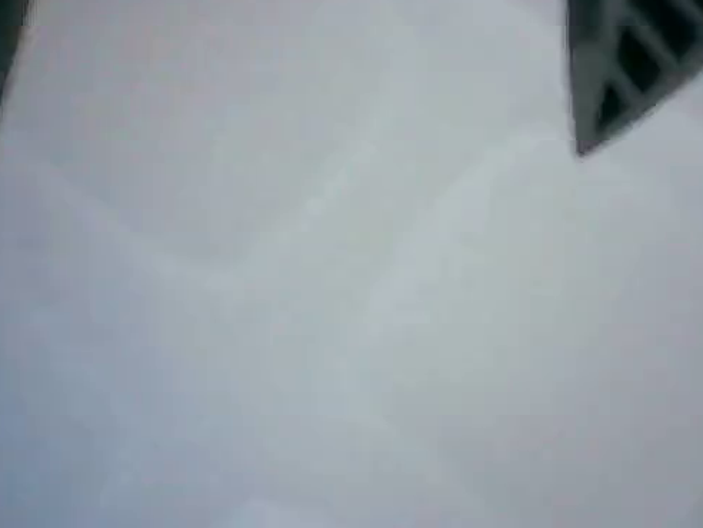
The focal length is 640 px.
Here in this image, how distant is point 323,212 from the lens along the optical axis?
0.22 metres

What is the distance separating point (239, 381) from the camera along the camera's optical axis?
0.718 feet

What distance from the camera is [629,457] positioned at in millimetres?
214

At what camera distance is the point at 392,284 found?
0.723ft

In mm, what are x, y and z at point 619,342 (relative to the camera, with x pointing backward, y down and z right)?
(-217, 26, 90)

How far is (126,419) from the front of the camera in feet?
0.72

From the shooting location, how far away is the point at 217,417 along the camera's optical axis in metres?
0.22

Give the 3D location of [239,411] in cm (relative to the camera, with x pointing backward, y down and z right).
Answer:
(-21.8, 5.0, -3.8)

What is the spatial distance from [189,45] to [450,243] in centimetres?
11.5

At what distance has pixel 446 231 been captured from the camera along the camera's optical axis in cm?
22.2

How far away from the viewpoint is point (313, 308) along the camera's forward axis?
22.0cm

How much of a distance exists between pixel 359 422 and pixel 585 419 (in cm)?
7.5

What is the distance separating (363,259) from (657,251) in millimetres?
99

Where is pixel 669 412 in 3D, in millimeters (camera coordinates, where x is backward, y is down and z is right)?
(-215, 49, 105)

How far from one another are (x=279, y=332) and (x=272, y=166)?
5.8 centimetres

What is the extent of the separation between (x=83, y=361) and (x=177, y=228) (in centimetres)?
5.6

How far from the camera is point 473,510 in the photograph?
214 millimetres

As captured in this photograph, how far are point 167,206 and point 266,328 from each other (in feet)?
0.18
